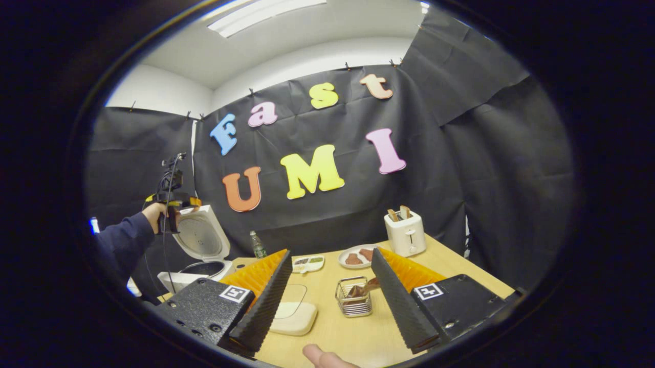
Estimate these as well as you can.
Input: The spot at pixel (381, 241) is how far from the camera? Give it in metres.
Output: Roughly 0.942 m.
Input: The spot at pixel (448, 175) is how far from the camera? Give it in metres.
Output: Roughly 0.840 m.
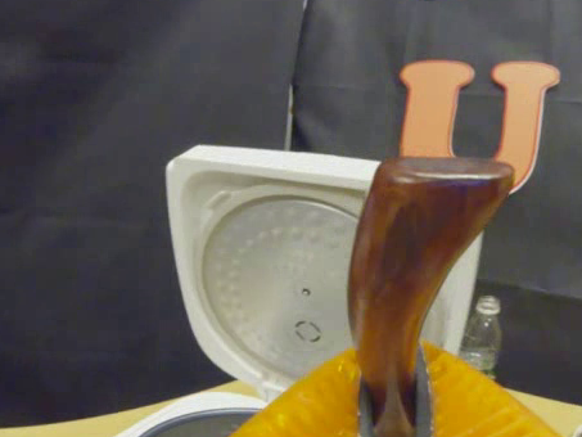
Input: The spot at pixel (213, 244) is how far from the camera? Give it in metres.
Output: Roughly 0.275 m.
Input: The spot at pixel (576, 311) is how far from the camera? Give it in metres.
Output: Roughly 0.577 m.
